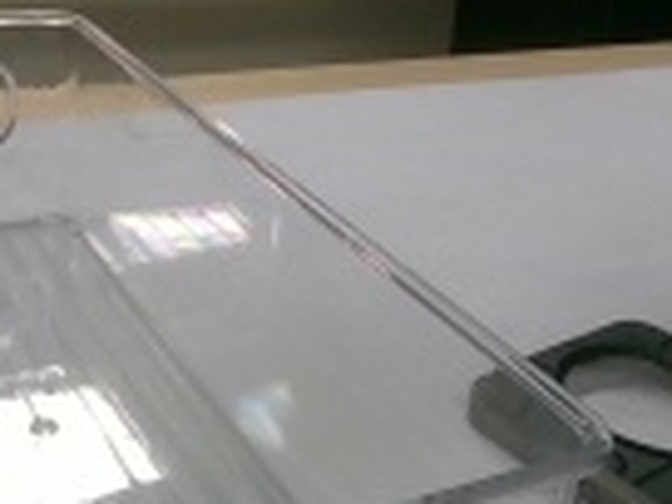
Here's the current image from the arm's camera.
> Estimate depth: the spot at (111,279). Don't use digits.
thirty-three centimetres
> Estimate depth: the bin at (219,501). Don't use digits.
twenty-five centimetres
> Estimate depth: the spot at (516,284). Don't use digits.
thirty-eight centimetres
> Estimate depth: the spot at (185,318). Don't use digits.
thirty centimetres
